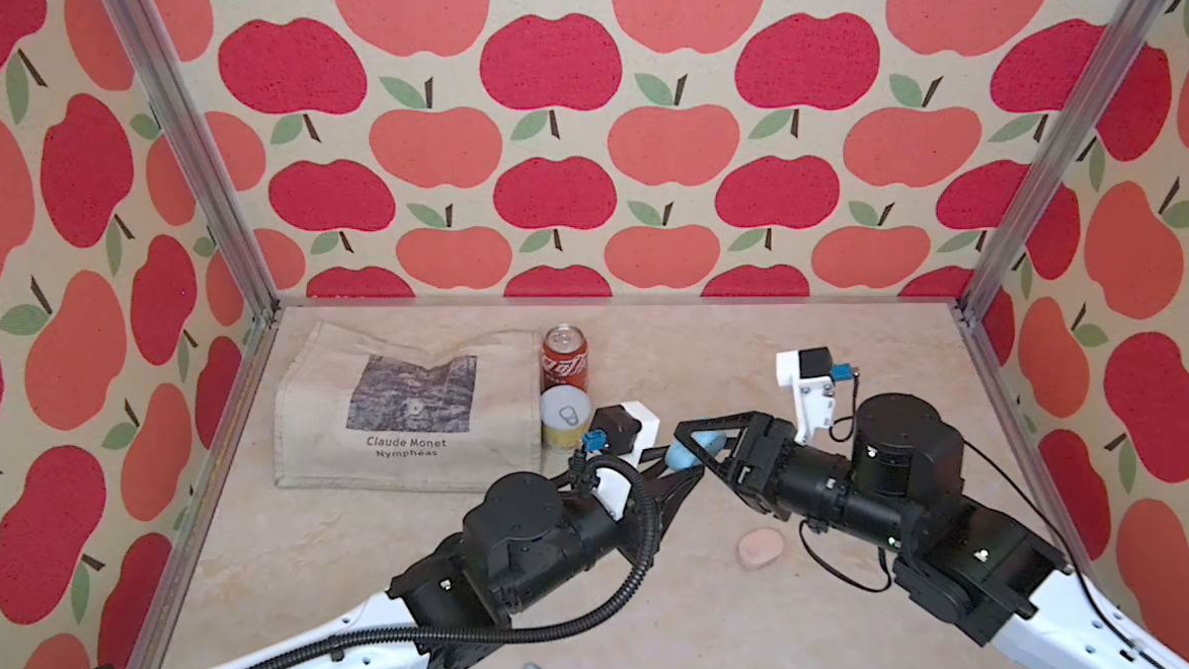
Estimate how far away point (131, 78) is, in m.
0.938
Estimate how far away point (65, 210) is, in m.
0.797
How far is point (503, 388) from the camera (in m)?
1.053
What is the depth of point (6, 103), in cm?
71.8
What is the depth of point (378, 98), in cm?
101.4
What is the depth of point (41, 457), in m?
0.762
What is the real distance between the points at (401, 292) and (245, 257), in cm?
25.0
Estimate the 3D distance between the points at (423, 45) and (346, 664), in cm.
77.4
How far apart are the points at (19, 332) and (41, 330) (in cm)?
3.1
